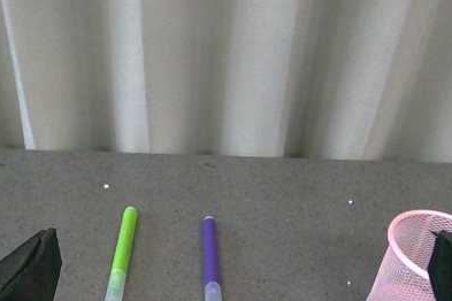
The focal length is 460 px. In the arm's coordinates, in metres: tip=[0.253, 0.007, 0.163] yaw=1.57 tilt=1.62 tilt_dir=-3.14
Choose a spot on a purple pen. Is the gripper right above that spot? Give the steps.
Purple pen: at (213, 292)
Where the gripper would land: below the picture
Error right in the picture: about 0.012 m
Error up in the picture: about 0.241 m
Picture right, in the arm's axes = (cos(yaw), sin(yaw)) = (cos(1.57), sin(1.57)) = (0.001, 1.000)
Picture up, in the arm's axes = (-sin(yaw), cos(yaw)) = (-1.000, 0.001)
Move = error right * picture right + error up * picture up = 0.012 * (0.001, 1.000) + 0.241 * (-1.000, 0.001) = (-0.241, 0.012) m
Goal = tip + move = (0.253, 0.007) + (-0.241, 0.012) = (0.012, 0.019) m
Distance to move = sqrt((-0.241)^2 + 0.012^2) = 0.241 m
Lined up (within 0.02 m)? 0.241 >= 0.02, so no
